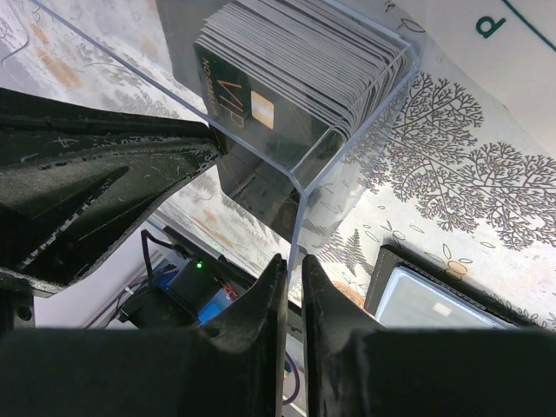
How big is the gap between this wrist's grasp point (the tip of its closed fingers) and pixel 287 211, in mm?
19

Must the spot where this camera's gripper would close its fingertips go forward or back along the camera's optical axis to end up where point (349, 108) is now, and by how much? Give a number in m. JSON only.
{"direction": "back", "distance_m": 0.047}

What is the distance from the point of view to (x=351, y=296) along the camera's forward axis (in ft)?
0.98

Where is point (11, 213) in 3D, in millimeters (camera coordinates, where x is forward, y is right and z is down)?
(130, -89, 2)

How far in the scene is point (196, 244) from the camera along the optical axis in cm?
55.4

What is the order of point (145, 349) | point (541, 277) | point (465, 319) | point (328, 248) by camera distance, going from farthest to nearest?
point (328, 248) → point (465, 319) → point (541, 277) → point (145, 349)

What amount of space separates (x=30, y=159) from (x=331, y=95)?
0.09 meters

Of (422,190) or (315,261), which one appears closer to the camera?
(315,261)

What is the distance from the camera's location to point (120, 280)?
2.779ft

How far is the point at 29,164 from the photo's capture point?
0.365ft

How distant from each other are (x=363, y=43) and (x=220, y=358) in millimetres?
103

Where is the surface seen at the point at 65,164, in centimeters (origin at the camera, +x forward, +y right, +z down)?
(11.8, -6.5, -1.3)

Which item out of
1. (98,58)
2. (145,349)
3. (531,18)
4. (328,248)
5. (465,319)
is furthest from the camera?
(98,58)

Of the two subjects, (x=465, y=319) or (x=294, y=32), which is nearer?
(x=294, y=32)

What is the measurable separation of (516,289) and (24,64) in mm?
543

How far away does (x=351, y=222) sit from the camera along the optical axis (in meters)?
0.21

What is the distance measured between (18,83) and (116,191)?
0.55 metres

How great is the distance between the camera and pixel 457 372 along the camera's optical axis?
0.100ft

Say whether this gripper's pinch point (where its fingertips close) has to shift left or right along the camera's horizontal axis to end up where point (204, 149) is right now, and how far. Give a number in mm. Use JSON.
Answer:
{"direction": "left", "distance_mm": 35}

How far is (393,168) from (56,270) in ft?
0.46

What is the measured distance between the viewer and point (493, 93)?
0.340 ft

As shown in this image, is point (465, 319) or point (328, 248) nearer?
point (465, 319)

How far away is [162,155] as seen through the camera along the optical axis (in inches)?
5.35

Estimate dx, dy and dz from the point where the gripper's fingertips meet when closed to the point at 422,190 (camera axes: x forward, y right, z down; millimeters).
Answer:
(6, 54, -27)

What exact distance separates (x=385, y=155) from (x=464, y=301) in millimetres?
87

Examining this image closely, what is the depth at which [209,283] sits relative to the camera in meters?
0.55

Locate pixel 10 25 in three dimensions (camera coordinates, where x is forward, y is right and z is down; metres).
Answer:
(0.379, -0.260, -0.178)
